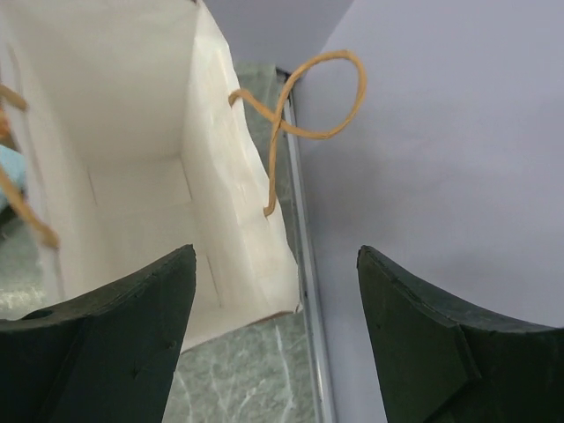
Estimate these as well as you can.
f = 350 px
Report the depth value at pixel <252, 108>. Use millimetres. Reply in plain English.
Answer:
From where the picture was taken, pixel <252, 108> is about 517 mm away.
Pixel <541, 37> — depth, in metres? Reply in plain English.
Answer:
The estimated depth of pixel <541, 37> from the camera is 0.221 m.
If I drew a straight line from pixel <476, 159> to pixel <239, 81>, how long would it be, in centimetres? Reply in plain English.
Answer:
Measured in 3D, the distance from pixel <476, 159> to pixel <239, 81> is 36.8 cm.
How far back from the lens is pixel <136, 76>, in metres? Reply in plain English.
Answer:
Relative to the camera, pixel <136, 76> sits at a depth of 0.280 m.
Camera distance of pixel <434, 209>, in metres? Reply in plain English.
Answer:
In this image, the depth of pixel <434, 209> is roughly 0.311 m.
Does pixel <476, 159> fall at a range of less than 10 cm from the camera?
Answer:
no
